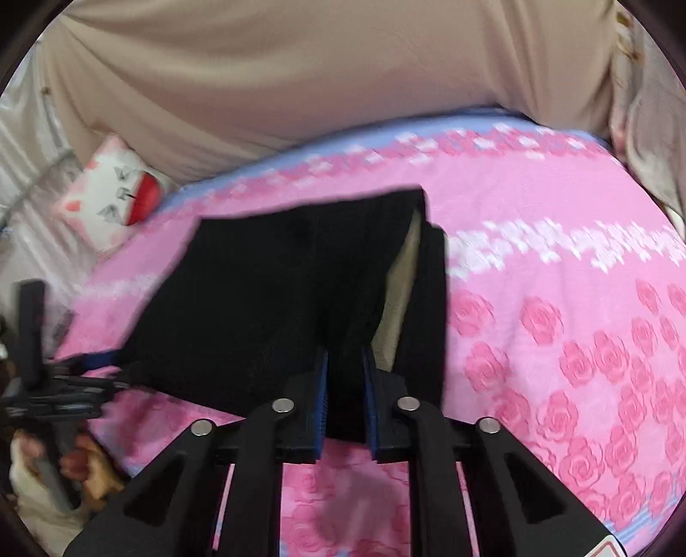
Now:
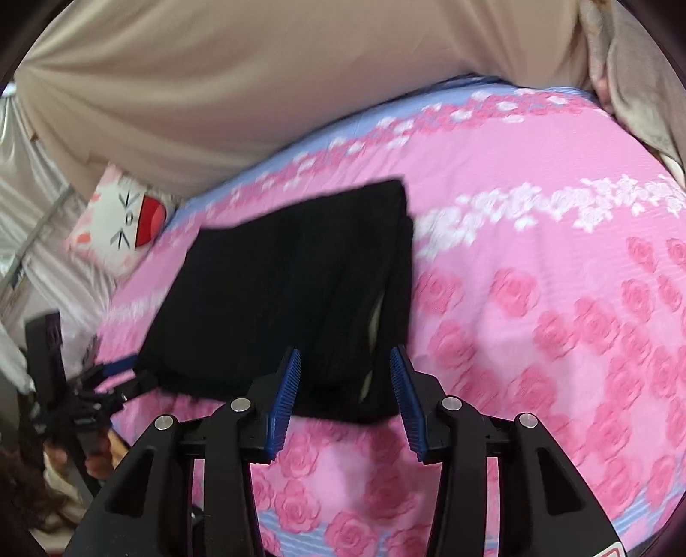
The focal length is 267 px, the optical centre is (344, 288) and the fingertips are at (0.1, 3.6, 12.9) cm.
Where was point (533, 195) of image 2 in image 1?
[555, 231]
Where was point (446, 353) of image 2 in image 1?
[481, 374]
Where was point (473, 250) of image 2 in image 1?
[501, 275]
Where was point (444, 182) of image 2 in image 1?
[470, 206]
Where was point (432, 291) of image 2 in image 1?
[464, 311]
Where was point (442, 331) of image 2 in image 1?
[476, 352]
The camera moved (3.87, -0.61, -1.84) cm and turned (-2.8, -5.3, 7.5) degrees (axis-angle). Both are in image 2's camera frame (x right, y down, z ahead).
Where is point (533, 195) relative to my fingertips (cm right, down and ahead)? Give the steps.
In image 1: (555, 231)
Lens distortion: too large to triangulate
Estimated depth: about 19.2 cm
Right of the camera: about 17.7 cm
Down from the camera: about -8.7 cm
Offset = (right, down, depth) - fingertips = (17.7, -8.7, 19.2) - (0.1, 3.6, 12.9) = (17.6, -12.3, 6.3) cm
Between the fingers? no
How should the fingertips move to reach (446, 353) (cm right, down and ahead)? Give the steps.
In image 1: (481, 374)
Lens distortion: too large to triangulate
Estimated depth: about 15.5 cm
Right of the camera: about 6.4 cm
Down from the camera: about 4.1 cm
Offset = (right, down, depth) - fingertips = (6.4, 4.1, 15.5) - (0.1, 3.6, 12.9) = (6.3, 0.5, 2.6) cm
Between the fingers? no
